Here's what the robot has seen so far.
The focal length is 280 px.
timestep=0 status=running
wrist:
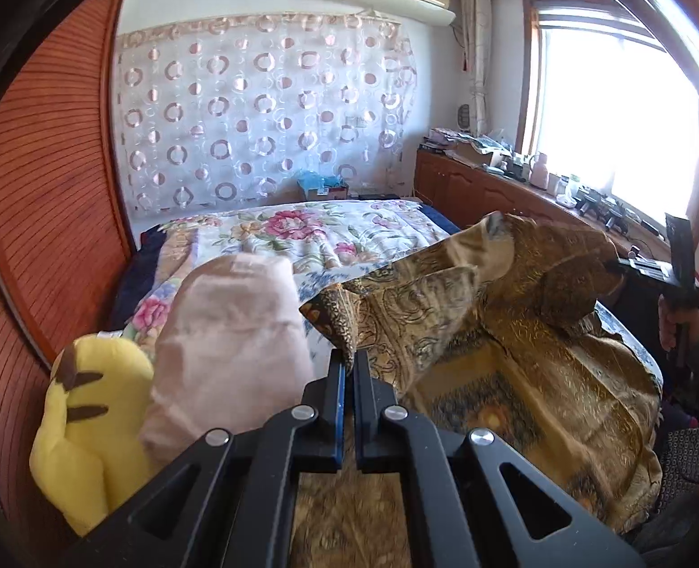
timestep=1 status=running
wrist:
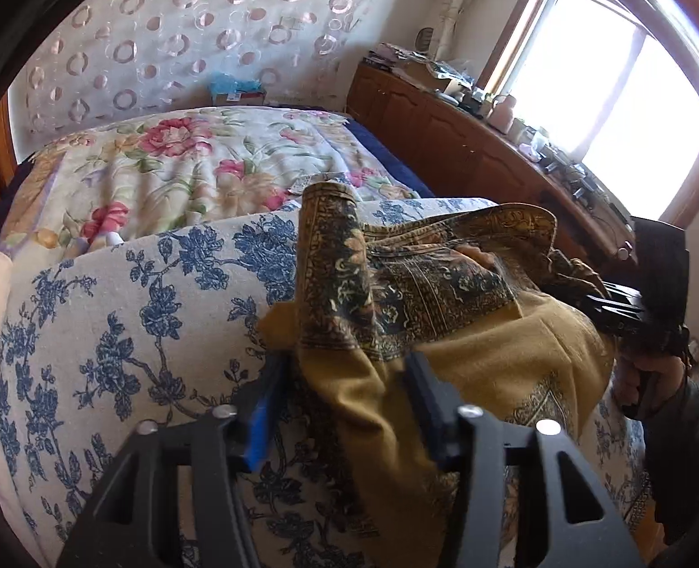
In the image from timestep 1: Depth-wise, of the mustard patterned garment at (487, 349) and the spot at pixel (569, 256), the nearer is the mustard patterned garment at (487, 349).
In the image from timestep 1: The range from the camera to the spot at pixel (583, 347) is 0.12 metres.
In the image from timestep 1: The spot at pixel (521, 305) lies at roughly 0.15 metres from the camera.
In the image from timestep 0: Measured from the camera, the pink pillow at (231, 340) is 0.24 metres away.
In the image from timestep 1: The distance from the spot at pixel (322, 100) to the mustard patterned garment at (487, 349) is 1.99 metres.
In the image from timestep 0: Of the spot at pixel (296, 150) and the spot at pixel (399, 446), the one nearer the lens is the spot at pixel (399, 446).
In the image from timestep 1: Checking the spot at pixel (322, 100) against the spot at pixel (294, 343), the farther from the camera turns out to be the spot at pixel (322, 100).
